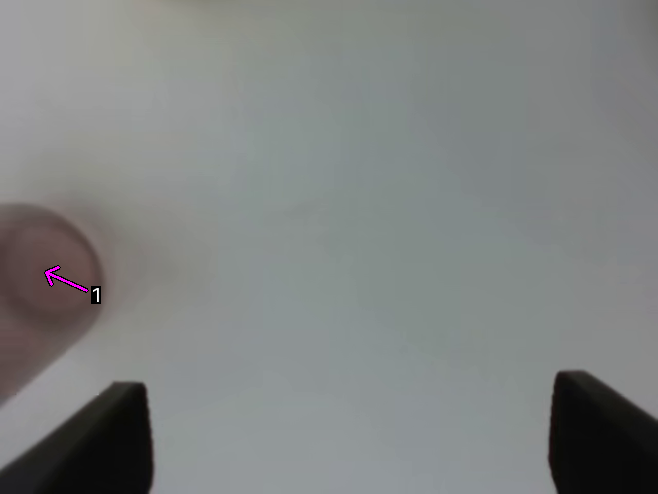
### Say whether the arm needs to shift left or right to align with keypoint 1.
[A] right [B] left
[B] left

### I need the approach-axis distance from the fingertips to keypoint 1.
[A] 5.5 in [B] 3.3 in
[A] 5.5 in

